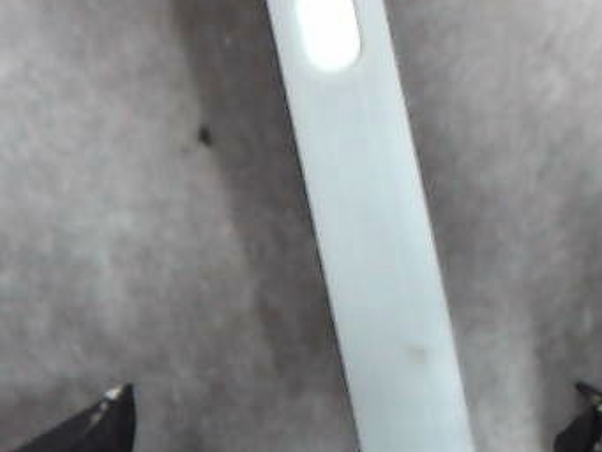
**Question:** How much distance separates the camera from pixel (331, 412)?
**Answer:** roughly 5.6 inches

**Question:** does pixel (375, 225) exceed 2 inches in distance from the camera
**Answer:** yes

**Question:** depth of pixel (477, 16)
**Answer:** roughly 6.0 inches

